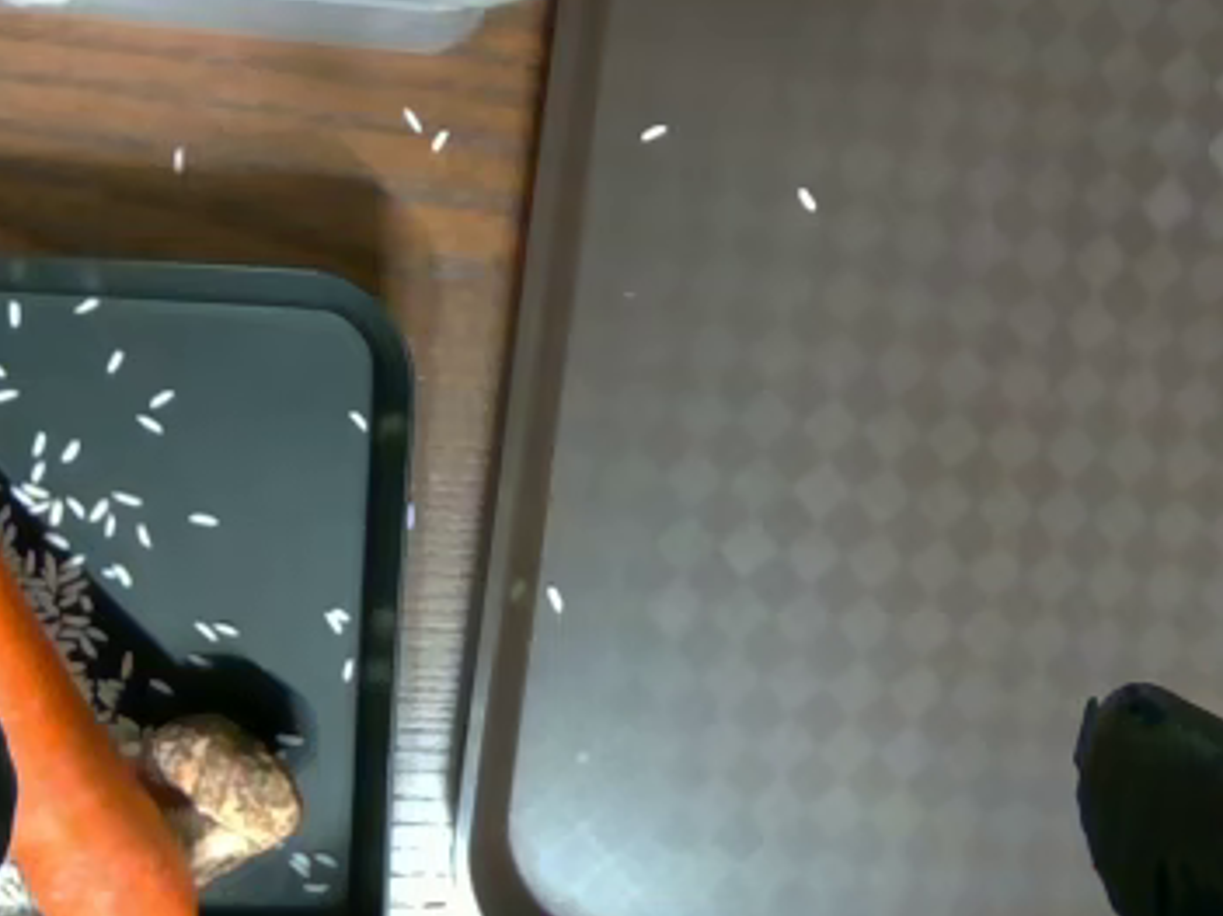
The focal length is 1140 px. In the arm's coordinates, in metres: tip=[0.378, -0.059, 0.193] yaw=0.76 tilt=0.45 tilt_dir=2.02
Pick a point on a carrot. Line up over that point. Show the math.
Carrot: pixel (102, 865)
Where the gripper would land: (432, 456)
Error right in the image ≈ -0.072 m
Error up in the image ≈ -0.082 m
Image right, in the arm's axes = (cos(yaw), sin(yaw)) = (cos(0.76), sin(0.76)) = (0.725, 0.689)
Image up, in the arm's axes = (-sin(yaw), cos(yaw)) = (-0.689, 0.725)
Move = error right × image right + error up × image up = -0.072 × (0.725, 0.689) + (-0.082) × (-0.689, 0.725) = (0.004, -0.109) m
Goal = tip + move = (0.378, -0.059) + (0.004, -0.109) = (0.382, -0.168) m
Length of the move = √(0.004² + (-0.109)²) = 0.109 m
Lined up before moving (within 0.02 m)? 0.109 ≥ 0.02, so no
